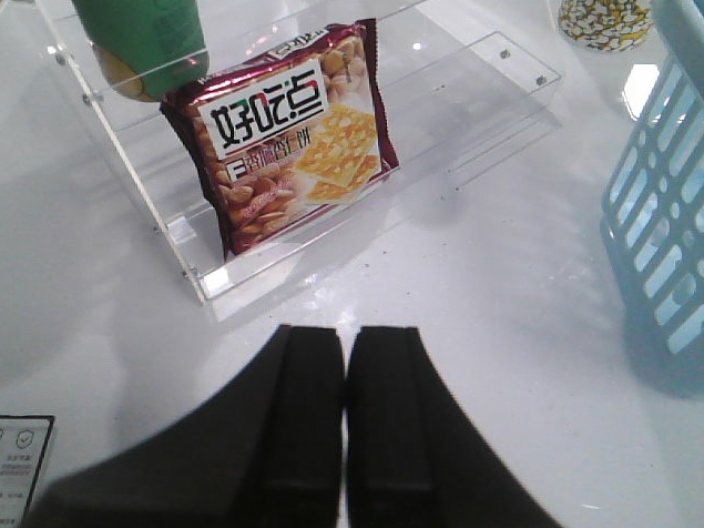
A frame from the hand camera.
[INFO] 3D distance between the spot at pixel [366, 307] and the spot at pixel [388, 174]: 11.1 cm
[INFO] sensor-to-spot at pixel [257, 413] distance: 8.1 cm
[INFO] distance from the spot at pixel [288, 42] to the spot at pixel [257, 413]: 30.2 cm
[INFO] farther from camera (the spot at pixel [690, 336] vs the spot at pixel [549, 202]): The spot at pixel [549, 202]
